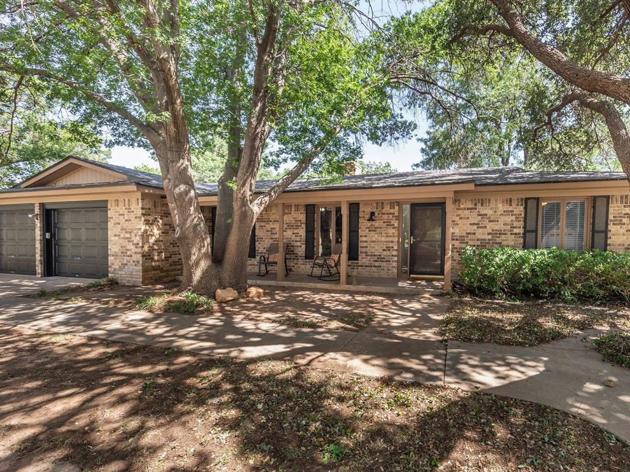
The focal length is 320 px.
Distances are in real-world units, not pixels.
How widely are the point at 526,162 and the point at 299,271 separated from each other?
42.9ft

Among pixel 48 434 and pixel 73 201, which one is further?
pixel 73 201

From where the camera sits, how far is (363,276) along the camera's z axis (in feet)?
32.0

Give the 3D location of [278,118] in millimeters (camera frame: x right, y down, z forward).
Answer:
(-795, -2668, 7296)

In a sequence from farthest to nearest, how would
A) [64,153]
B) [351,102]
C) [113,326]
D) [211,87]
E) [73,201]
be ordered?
[64,153] → [73,201] → [211,87] → [351,102] → [113,326]

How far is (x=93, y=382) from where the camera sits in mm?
3597

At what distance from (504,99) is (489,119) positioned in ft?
31.1

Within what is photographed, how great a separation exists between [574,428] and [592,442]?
0.16 metres

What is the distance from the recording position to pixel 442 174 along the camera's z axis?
9877 mm

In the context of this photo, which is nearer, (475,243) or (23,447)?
(23,447)

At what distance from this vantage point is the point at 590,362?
3743mm

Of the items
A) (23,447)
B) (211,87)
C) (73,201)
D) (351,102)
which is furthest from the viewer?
(73,201)

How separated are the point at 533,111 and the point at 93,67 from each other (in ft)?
36.0

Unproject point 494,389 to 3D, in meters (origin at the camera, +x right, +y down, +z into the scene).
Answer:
(1.86, 1.58, 3.16)

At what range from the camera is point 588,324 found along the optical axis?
5098 millimetres

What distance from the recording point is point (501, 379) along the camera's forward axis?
3.36m

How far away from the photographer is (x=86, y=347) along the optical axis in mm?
4674

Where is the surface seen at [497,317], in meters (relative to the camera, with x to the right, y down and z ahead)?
(3.33, 1.48, 5.57)

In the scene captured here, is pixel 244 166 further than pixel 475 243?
No

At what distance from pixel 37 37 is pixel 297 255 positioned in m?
7.73

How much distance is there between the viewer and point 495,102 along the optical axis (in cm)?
1598

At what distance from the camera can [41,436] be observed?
8.90ft

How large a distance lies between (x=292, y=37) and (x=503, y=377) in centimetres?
687
